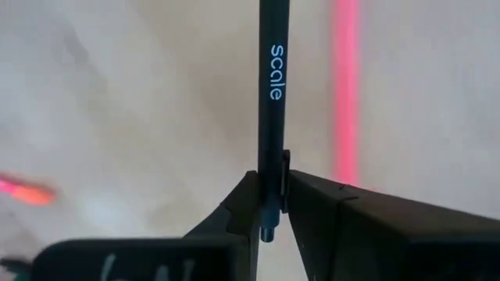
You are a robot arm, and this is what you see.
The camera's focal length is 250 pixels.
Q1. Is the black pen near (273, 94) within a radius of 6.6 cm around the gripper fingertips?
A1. yes

